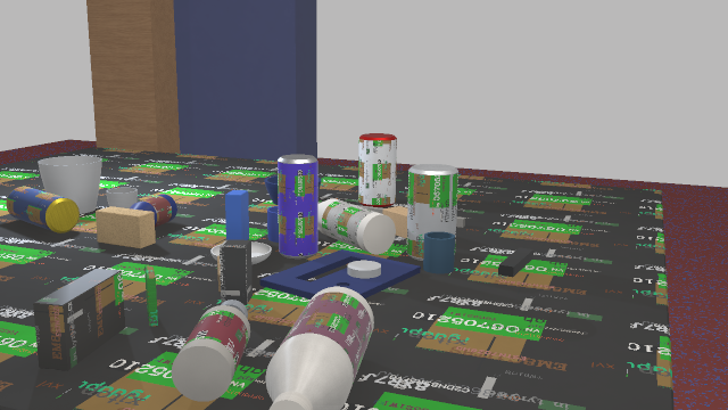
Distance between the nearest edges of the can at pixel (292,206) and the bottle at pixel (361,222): 3.7 cm
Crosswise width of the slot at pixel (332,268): 2.5 cm
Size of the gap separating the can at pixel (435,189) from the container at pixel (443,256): 0.8 cm
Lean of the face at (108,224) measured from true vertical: 0°
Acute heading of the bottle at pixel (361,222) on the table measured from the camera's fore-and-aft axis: 36°
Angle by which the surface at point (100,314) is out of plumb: 0°
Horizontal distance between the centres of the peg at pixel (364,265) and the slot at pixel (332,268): 4.4 cm
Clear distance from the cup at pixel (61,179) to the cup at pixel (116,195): 2.6 cm
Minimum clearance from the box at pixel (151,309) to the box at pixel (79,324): 2.3 cm
